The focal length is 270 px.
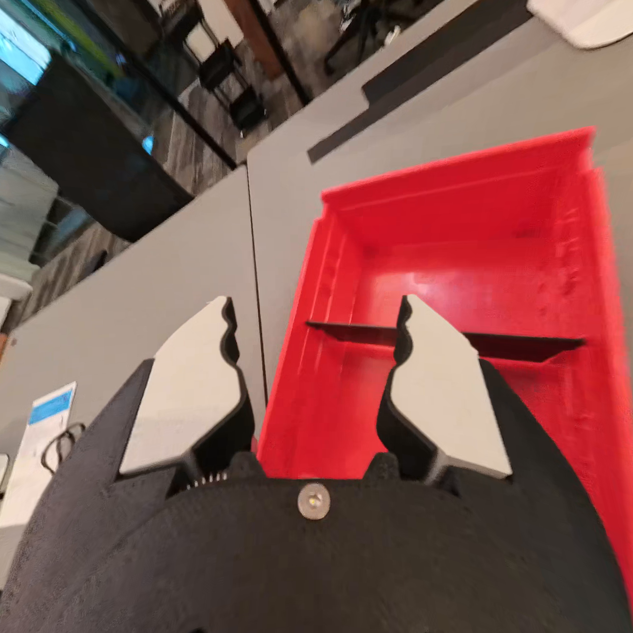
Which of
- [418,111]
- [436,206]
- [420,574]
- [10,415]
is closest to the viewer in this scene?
[420,574]

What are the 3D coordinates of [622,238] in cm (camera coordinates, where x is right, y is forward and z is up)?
(26.6, 23.1, 6.8)

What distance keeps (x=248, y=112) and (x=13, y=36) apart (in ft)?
14.171

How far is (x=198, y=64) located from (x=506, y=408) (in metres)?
2.685

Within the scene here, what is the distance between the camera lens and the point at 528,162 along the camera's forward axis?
0.203 meters

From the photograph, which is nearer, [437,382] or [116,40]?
[437,382]

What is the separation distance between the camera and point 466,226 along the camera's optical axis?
275 mm

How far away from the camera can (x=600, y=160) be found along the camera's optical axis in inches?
10.21

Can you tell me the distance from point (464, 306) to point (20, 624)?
0.310m

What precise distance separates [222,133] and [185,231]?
2320mm

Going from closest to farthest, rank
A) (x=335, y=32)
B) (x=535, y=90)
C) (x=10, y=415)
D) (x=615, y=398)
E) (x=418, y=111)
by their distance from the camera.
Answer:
(x=615, y=398) < (x=535, y=90) < (x=418, y=111) < (x=10, y=415) < (x=335, y=32)

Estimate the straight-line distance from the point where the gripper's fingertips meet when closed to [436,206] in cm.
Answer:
19.5

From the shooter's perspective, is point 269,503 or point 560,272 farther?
point 560,272

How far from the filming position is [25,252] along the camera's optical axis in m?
3.714

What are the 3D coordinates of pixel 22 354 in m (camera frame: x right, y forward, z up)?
(-1.011, 0.912, -0.132)

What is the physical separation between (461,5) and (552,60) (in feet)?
0.749

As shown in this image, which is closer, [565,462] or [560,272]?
[565,462]

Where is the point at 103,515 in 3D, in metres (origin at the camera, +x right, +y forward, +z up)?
(-0.041, 0.050, -0.038)

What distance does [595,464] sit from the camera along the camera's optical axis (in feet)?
0.481

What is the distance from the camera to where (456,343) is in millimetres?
93

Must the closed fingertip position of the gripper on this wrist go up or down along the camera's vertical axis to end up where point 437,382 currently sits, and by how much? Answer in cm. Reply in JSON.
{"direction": "down", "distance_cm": 3.0}

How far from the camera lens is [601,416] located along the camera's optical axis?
14.3 centimetres

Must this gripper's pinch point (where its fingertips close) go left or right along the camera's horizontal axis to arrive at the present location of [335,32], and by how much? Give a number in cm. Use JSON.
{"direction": "right", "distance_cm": 14.1}

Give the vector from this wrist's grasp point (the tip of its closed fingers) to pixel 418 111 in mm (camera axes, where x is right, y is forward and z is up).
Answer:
(152, 255, 296)

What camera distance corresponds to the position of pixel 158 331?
1.805 feet

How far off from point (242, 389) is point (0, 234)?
5526mm

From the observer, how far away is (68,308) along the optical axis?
0.847 metres
